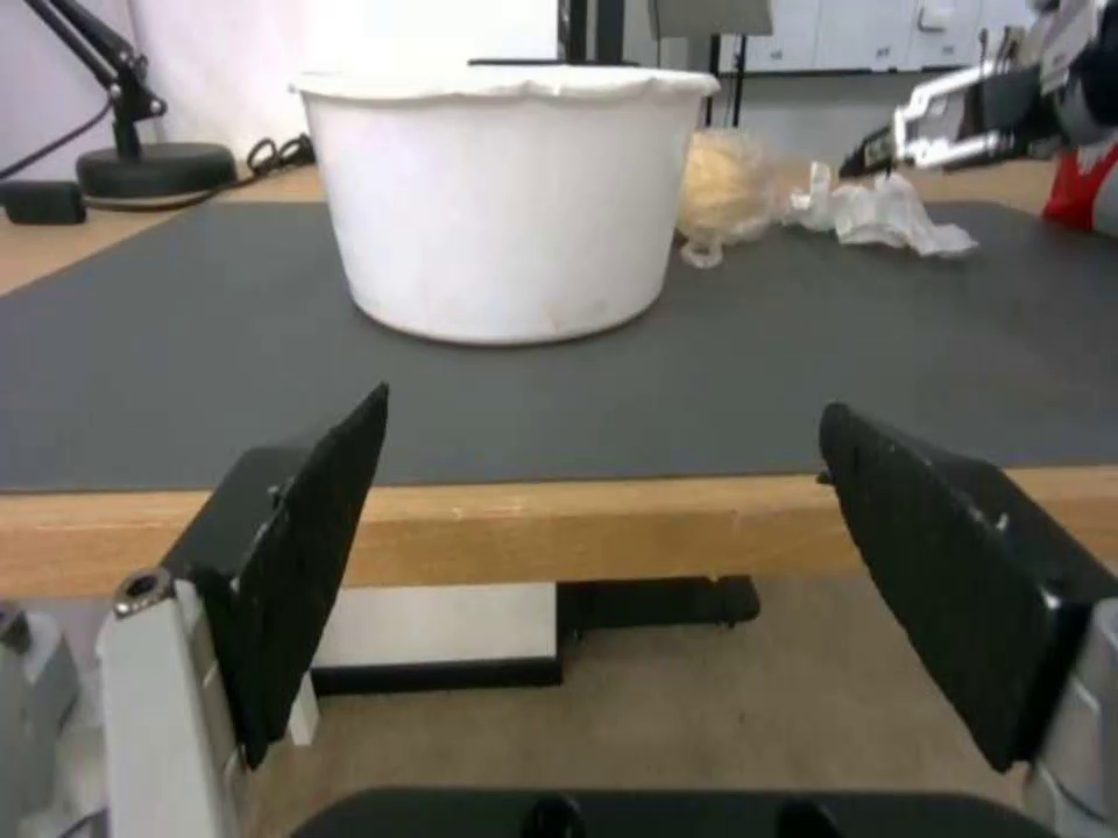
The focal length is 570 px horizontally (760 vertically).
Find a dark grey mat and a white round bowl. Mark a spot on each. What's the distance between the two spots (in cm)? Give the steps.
Dark grey mat: pixel (174, 371), depth ≈ 26.6 cm
White round bowl: pixel (503, 197), depth ≈ 24.8 cm
Gap across the image ≈ 16.8 cm
Depth gap = 26.6 - 24.8 = 1.8 cm
Straight-line distance = √(gap across the image² + depth gap²) = √(16.8² + 1.8²) = 16.9 cm
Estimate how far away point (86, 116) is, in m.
0.720
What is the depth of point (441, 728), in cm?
106.0
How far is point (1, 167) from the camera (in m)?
0.738
